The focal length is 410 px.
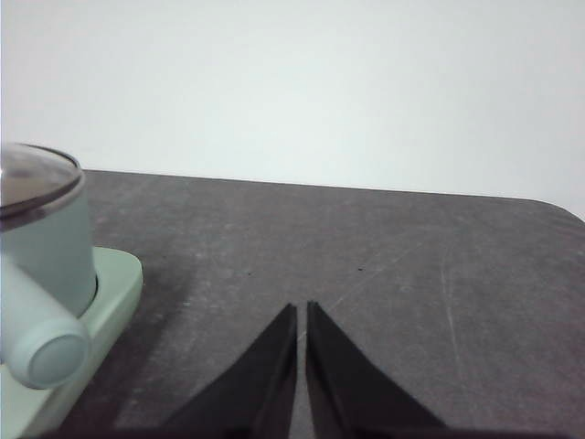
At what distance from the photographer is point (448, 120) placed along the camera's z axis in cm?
68.8

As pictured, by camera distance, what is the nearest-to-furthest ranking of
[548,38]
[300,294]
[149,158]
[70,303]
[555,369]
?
[70,303] < [555,369] < [300,294] < [548,38] < [149,158]

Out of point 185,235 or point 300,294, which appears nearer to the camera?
point 300,294

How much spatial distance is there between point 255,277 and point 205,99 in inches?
14.72

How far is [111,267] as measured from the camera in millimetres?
341

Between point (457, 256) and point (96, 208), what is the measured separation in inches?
19.57

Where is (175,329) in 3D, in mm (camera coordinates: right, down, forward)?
(-109, 98, 361)

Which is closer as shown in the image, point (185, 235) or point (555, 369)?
point (555, 369)

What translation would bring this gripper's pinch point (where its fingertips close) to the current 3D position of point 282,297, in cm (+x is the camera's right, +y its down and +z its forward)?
(-1.8, 5.1, 29.3)

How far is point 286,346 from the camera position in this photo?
0.094m

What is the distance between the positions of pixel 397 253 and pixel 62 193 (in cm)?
38.3

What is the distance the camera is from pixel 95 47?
2.165 feet

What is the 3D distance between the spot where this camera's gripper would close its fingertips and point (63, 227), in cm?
19.6

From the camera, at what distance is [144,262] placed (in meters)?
0.461

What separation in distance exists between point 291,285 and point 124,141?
462 mm

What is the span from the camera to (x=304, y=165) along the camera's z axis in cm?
73.1

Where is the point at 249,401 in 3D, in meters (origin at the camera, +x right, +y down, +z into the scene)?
(-0.009, 0.032, 0.073)

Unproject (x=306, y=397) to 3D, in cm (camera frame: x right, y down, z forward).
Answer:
(0.5, 13.1, 30.2)

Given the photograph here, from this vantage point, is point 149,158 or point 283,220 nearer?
point 283,220

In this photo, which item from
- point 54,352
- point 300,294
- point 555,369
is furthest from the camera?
point 300,294

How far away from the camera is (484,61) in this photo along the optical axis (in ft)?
2.125

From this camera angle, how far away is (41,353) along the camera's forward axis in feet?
0.552

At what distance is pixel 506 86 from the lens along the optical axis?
662 mm

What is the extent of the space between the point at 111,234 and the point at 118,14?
35.9cm

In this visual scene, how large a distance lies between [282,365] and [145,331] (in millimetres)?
303

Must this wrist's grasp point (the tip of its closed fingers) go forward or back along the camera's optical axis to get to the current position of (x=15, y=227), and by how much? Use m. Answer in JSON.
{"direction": "forward", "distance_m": 0.100}

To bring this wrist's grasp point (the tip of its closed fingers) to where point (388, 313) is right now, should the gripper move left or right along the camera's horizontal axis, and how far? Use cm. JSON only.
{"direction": "right", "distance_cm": 8.5}
